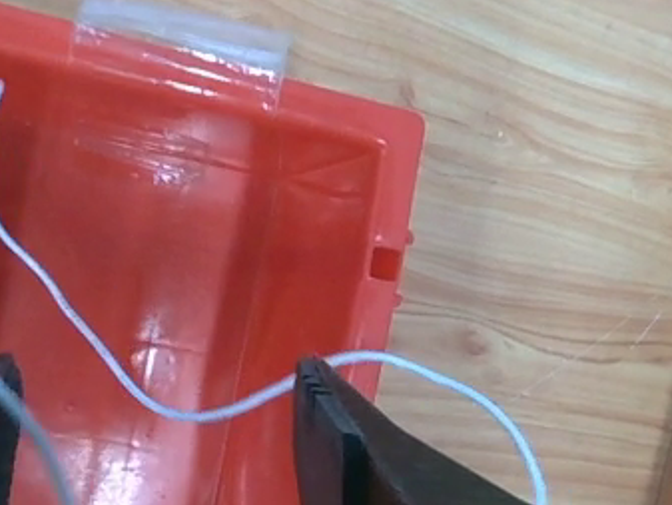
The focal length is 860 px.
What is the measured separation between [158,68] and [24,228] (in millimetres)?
86

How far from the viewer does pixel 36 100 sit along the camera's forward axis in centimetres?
18.8

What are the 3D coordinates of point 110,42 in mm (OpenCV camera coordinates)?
(-46, -43, 172)

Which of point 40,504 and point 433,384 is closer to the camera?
point 40,504

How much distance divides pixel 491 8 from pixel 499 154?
1.87 inches

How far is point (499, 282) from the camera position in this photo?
0.293 metres

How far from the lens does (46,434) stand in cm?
23.8

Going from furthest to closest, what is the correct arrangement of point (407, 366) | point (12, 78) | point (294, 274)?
point (407, 366), point (294, 274), point (12, 78)

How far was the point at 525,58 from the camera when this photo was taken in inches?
11.69

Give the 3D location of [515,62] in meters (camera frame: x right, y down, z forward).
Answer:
(0.057, -0.062, 0.296)

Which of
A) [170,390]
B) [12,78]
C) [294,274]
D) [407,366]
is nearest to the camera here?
[12,78]

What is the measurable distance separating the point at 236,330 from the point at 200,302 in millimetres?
14

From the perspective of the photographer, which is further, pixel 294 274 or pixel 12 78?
pixel 294 274

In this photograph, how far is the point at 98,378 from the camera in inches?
9.64

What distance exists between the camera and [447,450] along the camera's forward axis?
0.942 feet

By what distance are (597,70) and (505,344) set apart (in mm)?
97

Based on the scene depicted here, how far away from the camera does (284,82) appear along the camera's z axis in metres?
0.185

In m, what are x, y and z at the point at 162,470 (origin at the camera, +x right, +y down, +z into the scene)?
(-0.052, 0.065, 0.251)

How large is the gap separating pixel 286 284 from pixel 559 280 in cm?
10.9

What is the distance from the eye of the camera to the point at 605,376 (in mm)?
307

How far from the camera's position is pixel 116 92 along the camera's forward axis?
18.5 centimetres

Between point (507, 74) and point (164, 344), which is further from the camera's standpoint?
point (507, 74)

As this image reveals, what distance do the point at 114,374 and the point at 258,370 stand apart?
43 millimetres
